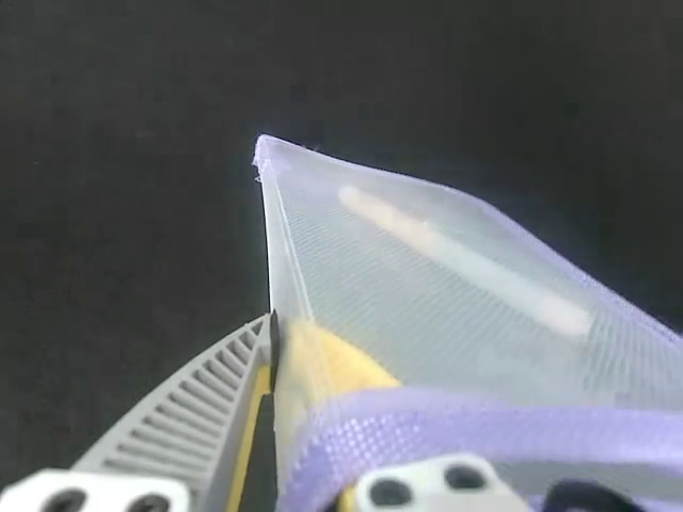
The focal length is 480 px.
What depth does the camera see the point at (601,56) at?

31.8 cm

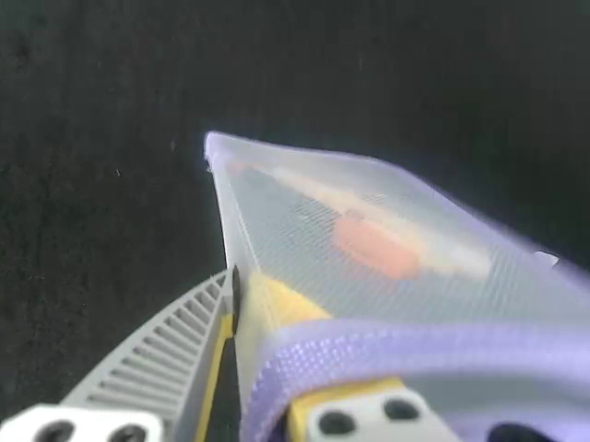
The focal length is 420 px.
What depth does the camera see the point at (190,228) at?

27.8 cm

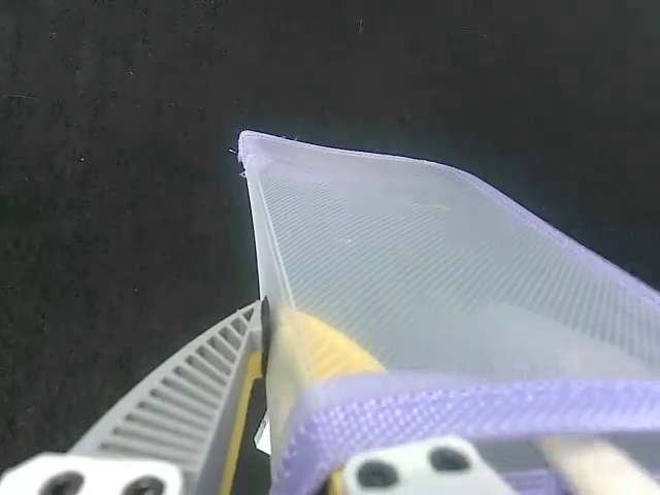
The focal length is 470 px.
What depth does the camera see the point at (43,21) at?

25.1 cm

